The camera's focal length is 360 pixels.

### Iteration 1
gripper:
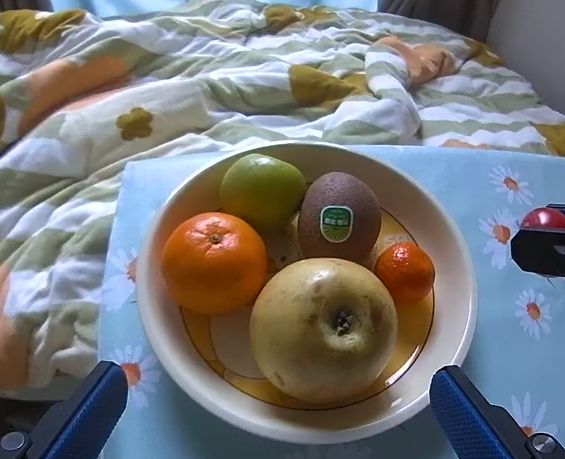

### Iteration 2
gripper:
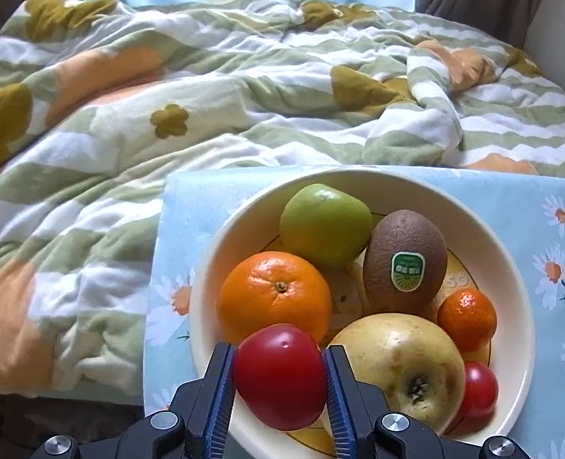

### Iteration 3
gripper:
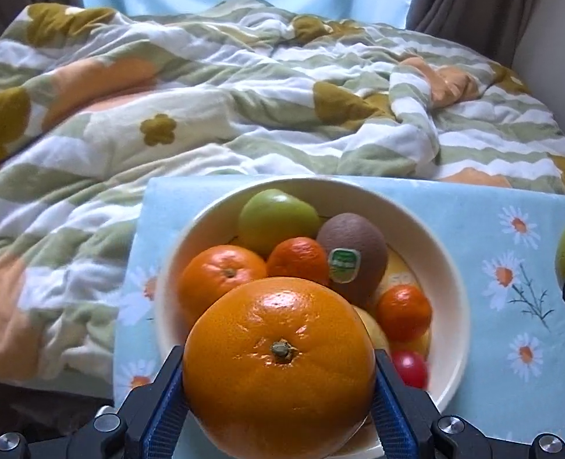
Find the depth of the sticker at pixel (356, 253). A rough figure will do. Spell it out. Two hundred ten millimetres
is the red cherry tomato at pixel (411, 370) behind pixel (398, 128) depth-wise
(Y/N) N
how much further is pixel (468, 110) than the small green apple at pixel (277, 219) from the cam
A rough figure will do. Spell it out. Five hundred seventy-one millimetres
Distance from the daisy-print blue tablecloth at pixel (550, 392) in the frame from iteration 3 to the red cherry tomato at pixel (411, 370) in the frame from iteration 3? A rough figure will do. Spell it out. One hundred fifty millimetres
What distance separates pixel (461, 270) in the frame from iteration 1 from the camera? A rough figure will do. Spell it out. Two hundred two millimetres
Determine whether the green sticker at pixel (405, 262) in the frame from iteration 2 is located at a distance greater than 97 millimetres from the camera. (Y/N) Y
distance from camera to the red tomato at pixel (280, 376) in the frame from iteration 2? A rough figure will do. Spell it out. Ninety-nine millimetres
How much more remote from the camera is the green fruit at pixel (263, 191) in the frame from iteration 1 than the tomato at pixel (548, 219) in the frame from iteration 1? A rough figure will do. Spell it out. Eighty-four millimetres
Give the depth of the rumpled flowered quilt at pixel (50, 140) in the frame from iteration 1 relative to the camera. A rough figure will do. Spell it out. Five hundred twenty-five millimetres
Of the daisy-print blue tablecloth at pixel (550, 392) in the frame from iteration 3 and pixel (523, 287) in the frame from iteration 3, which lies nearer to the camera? The daisy-print blue tablecloth at pixel (550, 392) in the frame from iteration 3
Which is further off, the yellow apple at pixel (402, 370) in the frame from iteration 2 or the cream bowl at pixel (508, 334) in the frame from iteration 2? The cream bowl
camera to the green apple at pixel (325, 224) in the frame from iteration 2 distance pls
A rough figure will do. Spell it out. One hundred ninety-one millimetres
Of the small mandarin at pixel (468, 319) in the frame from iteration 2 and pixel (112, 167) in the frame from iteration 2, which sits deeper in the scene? Pixel (112, 167) in the frame from iteration 2
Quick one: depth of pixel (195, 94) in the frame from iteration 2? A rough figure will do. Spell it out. Five hundred eighty-eight millimetres
